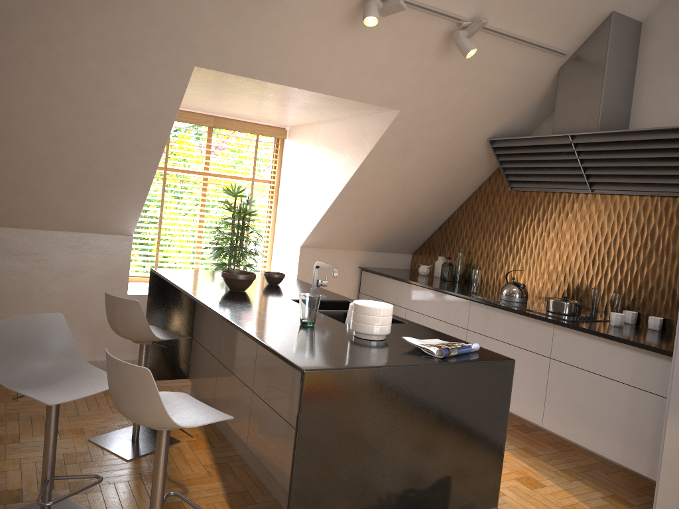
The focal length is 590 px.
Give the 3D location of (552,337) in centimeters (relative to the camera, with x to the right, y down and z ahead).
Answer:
(132, 67, 364)

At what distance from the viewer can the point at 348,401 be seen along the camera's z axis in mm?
2078

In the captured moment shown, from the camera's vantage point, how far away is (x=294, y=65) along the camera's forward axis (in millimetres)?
3540

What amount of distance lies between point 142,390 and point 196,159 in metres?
3.60

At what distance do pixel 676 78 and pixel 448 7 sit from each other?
5.06ft

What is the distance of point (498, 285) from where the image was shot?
487cm

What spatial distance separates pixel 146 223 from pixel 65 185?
136cm

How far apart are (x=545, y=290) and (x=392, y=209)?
1.44 metres

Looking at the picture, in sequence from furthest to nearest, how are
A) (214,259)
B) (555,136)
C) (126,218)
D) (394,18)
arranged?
(214,259) > (126,218) > (555,136) > (394,18)

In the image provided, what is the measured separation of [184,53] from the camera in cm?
329

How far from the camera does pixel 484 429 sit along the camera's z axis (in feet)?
7.94

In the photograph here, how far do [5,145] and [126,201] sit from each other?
2.93ft

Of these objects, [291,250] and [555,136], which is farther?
[291,250]

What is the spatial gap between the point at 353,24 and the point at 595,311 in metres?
2.45

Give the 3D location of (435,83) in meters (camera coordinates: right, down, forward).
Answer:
(0.64, -0.99, 3.95)

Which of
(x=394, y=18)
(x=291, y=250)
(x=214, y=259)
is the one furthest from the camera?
(x=291, y=250)

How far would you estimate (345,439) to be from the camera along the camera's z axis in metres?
2.09

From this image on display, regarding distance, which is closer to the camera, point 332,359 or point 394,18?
point 332,359

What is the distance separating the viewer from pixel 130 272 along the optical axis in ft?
17.2

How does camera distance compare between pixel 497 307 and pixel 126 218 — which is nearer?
pixel 497 307

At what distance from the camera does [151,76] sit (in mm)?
3366

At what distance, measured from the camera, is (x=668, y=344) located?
318cm

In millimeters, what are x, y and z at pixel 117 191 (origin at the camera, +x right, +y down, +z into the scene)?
(-1559, -264, 4117)
